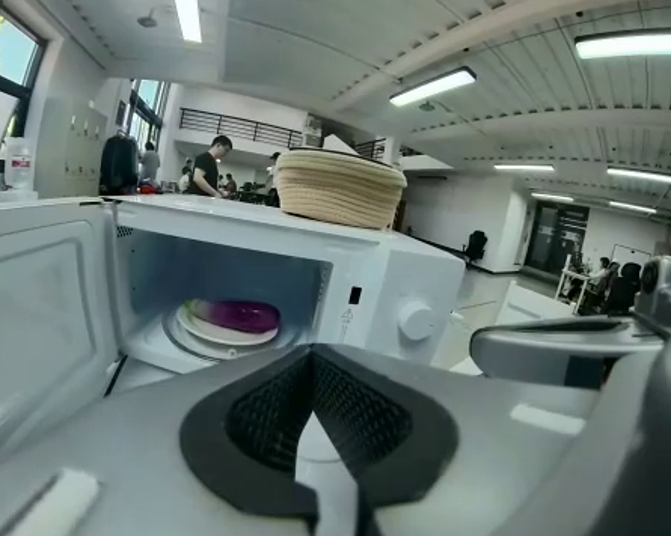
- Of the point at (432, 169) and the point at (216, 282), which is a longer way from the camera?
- the point at (432, 169)
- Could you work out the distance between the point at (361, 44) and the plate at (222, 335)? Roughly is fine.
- about 3.0m
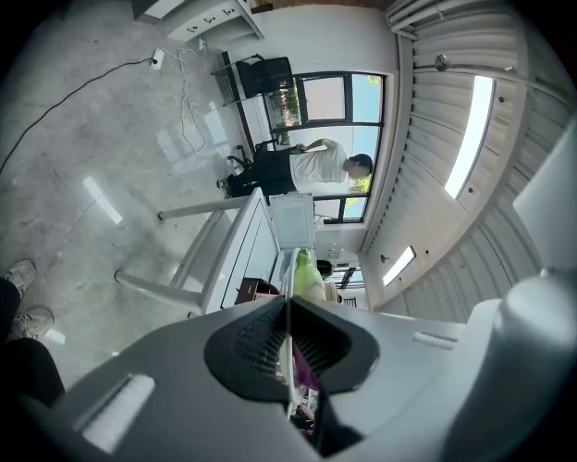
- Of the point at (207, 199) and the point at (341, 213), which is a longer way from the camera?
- the point at (341, 213)
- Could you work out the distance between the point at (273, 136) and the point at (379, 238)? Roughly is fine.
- about 3.6m
